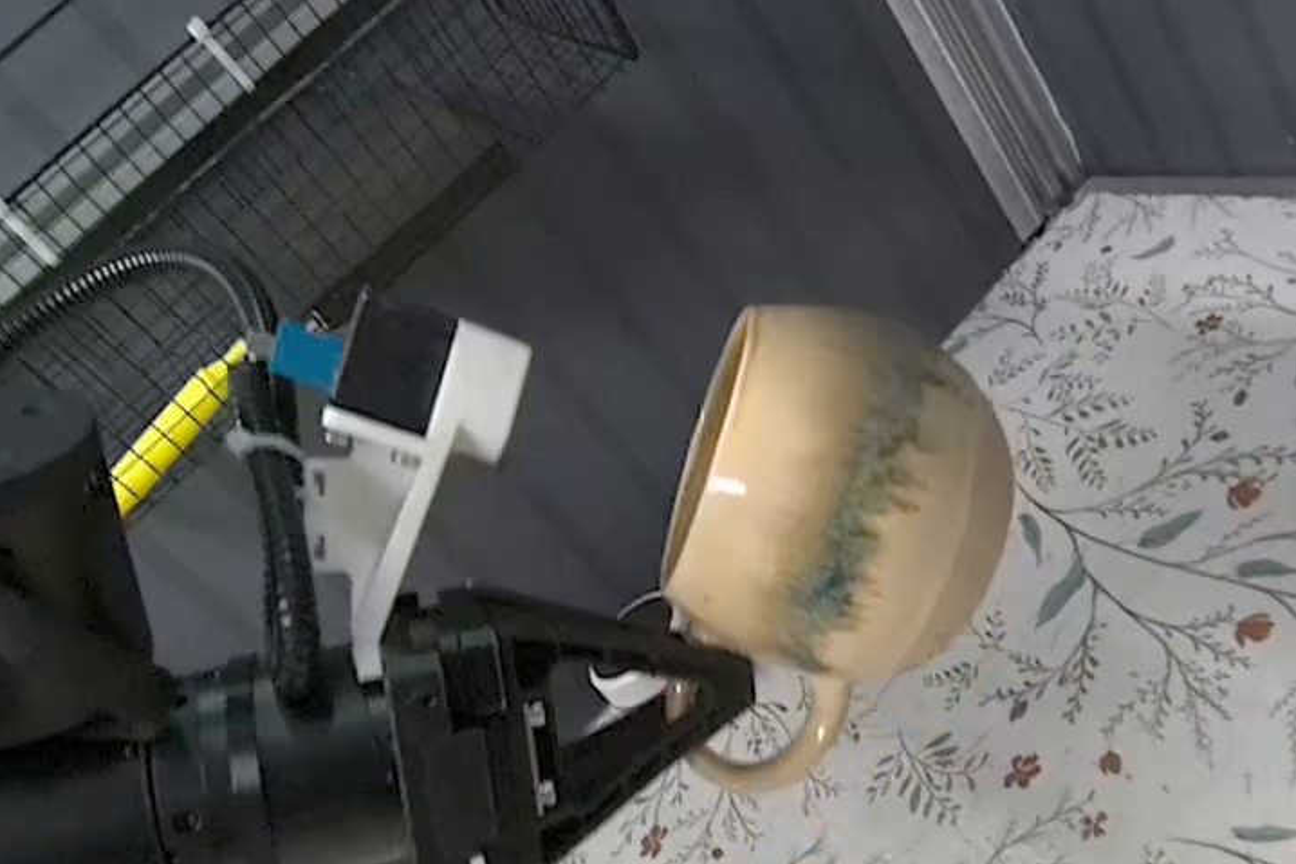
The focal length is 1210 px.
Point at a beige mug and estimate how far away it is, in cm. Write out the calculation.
Position in the image: (845, 505)
Opposite edges: (672, 519), (982, 597)
Apparent size = sqrt((982 - 672)^2 + (597 - 519)^2) = 320 px
Real size: about 8.9 cm
Depth = focal length * real size / apparent size = 1210 * 8.9 / 320 = 33.7 cm
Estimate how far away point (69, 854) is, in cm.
27.8
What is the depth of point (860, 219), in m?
0.81
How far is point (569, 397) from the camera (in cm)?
74.4
